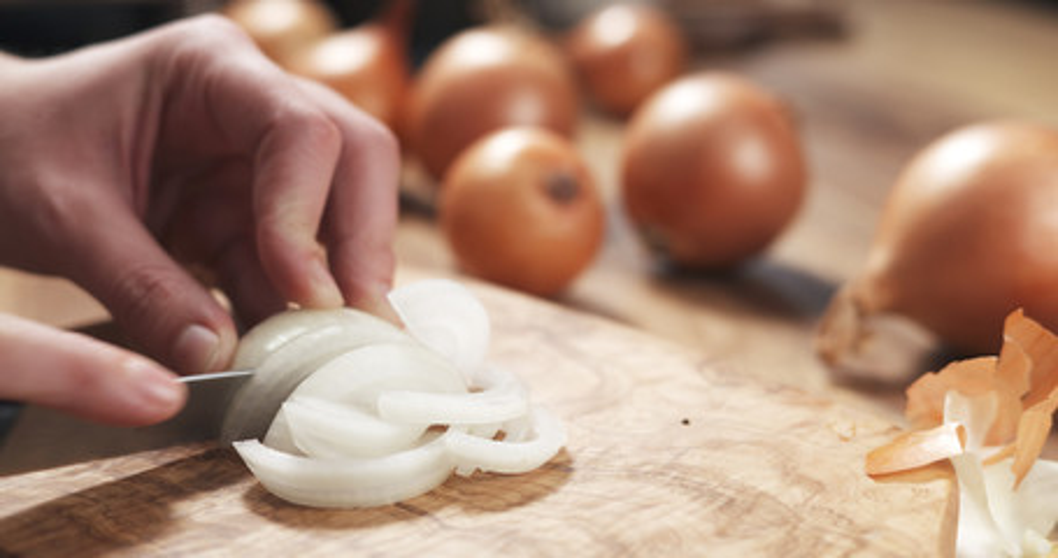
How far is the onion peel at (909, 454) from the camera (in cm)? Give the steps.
Opposite edges: (864, 463), (966, 438)
Real size ≈ 3.0 cm
Size in the image = √((966 - 864)² + (463 - 438)²) = 105 px
Focal length ≈ 2000 px
Depth = focal length · real size / size in the image = 2000 · 3.0 / 105 = 57.1 cm
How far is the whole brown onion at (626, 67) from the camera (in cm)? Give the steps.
Opposite edges: (583, 86), (669, 17)
Real size ≈ 5.4 cm
Size in the image = √((669 - 583)² + (86 - 17)²) = 110 px
Depth = focal length · real size / size in the image = 2000 · 5.4 / 110 = 98.2 cm
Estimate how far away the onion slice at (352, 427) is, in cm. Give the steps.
Opposite edges: (280, 410), (416, 445)
Real size ≈ 4.0 cm
Size in the image = √((416 - 280)² + (445 - 410)²) = 140 px
Depth = focal length · real size / size in the image = 2000 · 4.0 / 140 = 57.1 cm
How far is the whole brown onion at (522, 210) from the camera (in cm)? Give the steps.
Opposite edges: (533, 126), (535, 295)
Real size ≈ 6.1 cm
Size in the image = √((535 - 533)² + (295 - 126)²) = 169 px
Depth = focal length · real size / size in the image = 2000 · 6.1 / 169 = 72.2 cm
